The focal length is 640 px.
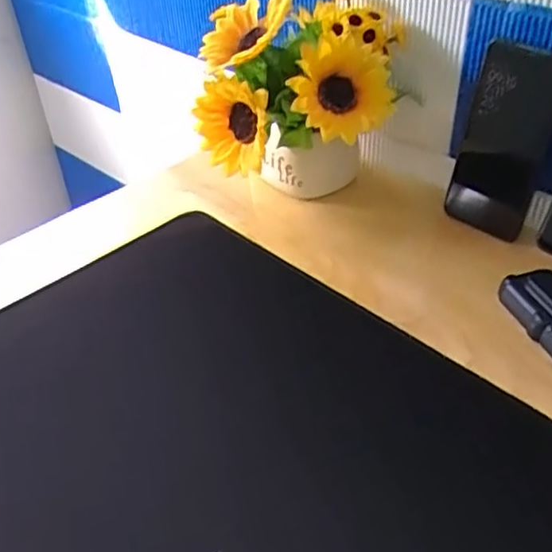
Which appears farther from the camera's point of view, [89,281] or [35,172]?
[35,172]

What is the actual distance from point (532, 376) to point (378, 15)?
1.112ft

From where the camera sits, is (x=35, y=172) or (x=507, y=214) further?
(x=35, y=172)

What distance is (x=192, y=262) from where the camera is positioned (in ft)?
1.835

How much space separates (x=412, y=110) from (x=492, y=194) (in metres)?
0.125

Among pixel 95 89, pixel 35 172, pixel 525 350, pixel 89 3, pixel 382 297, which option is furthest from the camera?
pixel 35 172

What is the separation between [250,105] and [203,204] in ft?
0.491

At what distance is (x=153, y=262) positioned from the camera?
1.870 feet

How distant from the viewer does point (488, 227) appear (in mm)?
591

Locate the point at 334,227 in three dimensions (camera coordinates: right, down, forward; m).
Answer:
(0.056, -0.047, 0.616)

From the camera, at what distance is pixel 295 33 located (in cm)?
65.5

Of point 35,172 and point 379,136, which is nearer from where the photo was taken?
point 379,136

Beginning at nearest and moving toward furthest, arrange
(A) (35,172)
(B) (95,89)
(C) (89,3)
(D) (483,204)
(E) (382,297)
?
(E) (382,297)
(D) (483,204)
(C) (89,3)
(B) (95,89)
(A) (35,172)

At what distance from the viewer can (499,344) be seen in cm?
49.2

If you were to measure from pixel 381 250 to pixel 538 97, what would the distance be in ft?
0.597

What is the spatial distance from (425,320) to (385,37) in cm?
26.6

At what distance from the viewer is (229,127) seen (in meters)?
0.601

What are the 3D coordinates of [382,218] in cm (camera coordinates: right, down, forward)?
(10.6, -5.7, 62.9)

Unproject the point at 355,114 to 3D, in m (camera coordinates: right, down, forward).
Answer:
(0.068, -0.139, 0.553)

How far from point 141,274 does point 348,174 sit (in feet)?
0.793

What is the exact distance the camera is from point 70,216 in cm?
64.5

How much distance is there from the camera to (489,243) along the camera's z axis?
58.2 cm

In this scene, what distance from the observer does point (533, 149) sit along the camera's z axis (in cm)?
55.7
